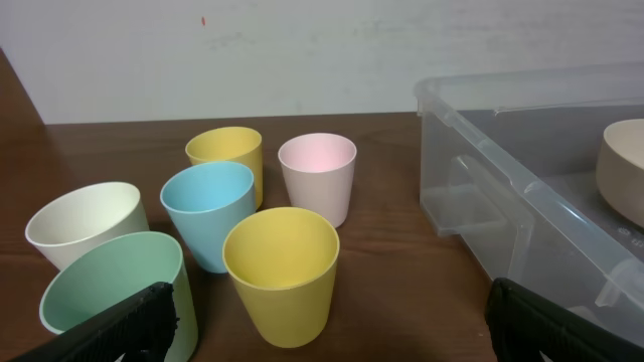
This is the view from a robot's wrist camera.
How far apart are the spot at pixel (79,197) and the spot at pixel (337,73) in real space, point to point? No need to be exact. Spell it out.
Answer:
Forty-one centimetres
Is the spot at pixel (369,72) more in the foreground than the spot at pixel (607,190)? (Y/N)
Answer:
N
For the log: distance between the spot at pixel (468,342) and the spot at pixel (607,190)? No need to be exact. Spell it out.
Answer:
Twenty-two centimetres
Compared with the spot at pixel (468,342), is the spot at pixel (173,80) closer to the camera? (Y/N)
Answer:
N
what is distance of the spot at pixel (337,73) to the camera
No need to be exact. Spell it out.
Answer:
Fifty-five centimetres
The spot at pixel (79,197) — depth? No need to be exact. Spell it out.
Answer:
Twenty-seven centimetres
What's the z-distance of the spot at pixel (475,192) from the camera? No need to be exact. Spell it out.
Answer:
Twenty-six centimetres
